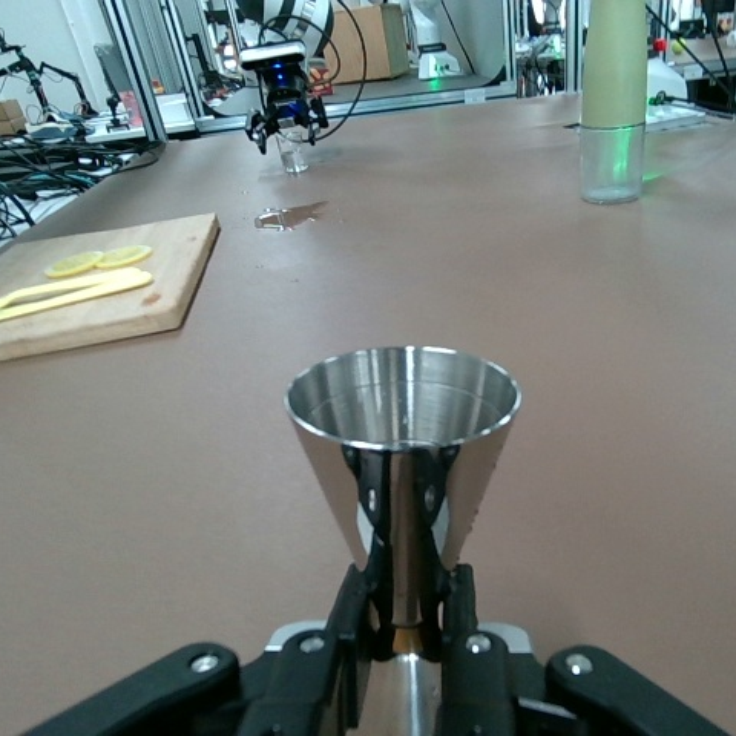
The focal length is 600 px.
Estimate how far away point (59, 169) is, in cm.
123.1
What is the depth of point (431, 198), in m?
0.790
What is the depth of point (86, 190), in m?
1.109
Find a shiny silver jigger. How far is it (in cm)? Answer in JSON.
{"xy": [402, 428], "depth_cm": 14.9}
